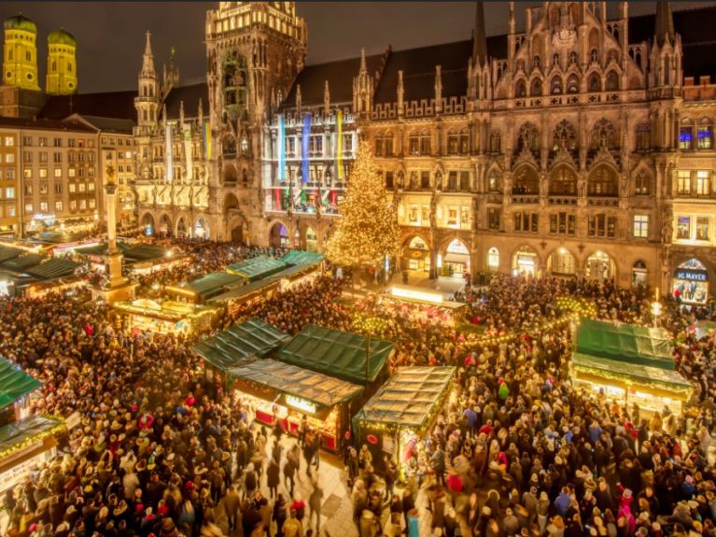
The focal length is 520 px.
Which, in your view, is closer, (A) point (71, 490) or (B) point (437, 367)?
(A) point (71, 490)

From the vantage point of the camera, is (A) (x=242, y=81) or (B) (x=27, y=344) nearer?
(B) (x=27, y=344)

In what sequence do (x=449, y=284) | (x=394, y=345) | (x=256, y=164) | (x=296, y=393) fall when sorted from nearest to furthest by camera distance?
(x=296, y=393)
(x=394, y=345)
(x=449, y=284)
(x=256, y=164)

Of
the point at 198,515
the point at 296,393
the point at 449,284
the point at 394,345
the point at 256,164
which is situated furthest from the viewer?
the point at 256,164

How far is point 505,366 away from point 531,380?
207 centimetres

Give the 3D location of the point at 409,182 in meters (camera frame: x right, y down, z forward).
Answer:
(4.66, -7.80, 46.94)

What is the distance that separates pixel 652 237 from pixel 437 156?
707 inches

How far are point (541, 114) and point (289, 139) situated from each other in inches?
1041

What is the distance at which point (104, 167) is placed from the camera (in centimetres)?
7625

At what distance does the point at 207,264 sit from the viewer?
40344 millimetres

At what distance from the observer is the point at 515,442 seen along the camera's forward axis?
48.3ft

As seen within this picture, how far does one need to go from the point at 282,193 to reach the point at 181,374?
125 ft

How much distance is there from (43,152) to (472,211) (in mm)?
57789

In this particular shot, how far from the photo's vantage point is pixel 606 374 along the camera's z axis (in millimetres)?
18656

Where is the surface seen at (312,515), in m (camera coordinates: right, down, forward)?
(-1.24, 6.66, 13.96)

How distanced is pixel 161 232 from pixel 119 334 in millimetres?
45583

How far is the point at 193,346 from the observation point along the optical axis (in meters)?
20.7

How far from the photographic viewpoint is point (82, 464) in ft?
44.2

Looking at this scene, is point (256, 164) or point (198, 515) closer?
point (198, 515)

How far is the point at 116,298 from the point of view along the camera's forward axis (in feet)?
104

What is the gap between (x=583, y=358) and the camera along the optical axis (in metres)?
19.8

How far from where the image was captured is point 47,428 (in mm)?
14898

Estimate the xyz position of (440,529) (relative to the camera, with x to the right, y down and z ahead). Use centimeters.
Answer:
(172, 547, 1081)
